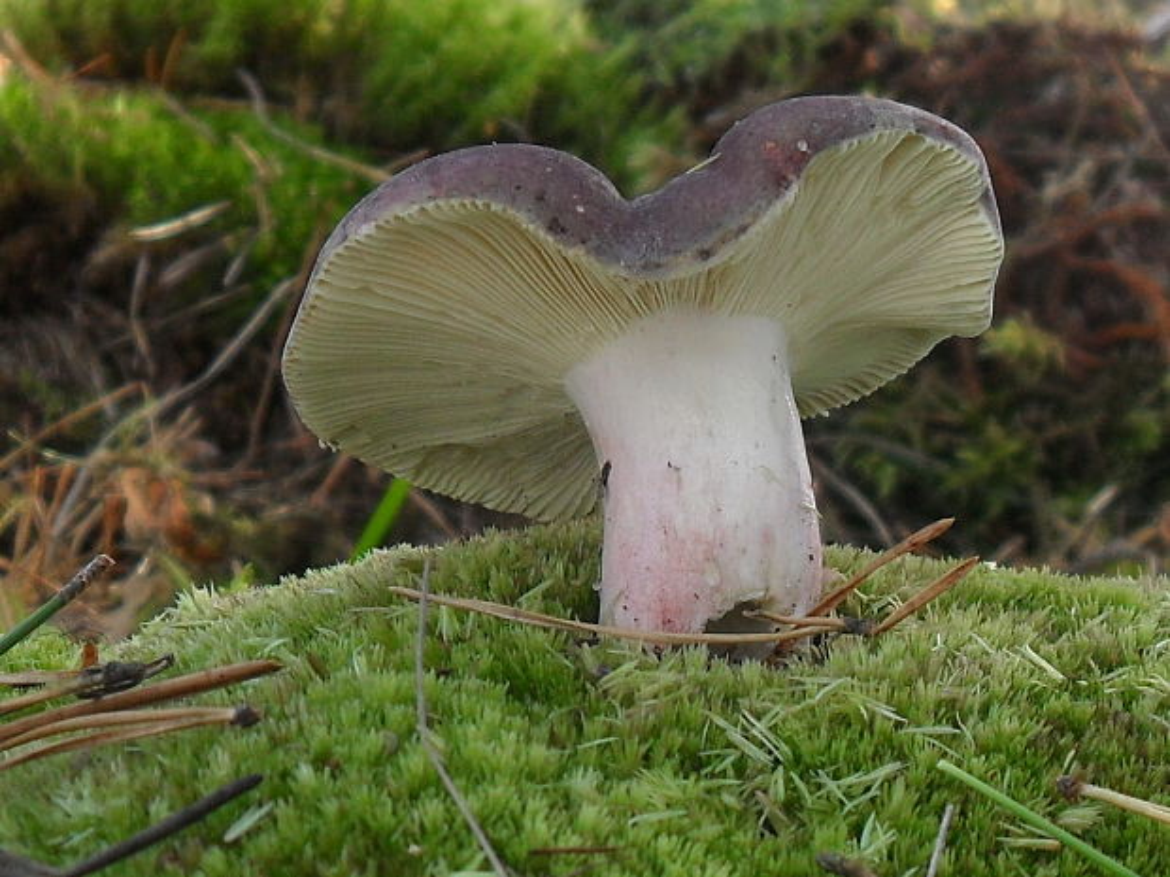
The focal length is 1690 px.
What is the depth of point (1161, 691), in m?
0.172
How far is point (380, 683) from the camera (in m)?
0.165
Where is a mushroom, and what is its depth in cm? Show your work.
Position in the image: (651, 334)
Edge pixels: (300, 408), (997, 266)
Span in the image = √((997 − 300)² + (408 − 266)²) = 711 px
Physical span ≈ 8.2 cm
Distance from the camera = focal length × physical span / span in the image = 1690 × 8.2 / 711 = 19.5 cm
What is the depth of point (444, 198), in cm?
17.3
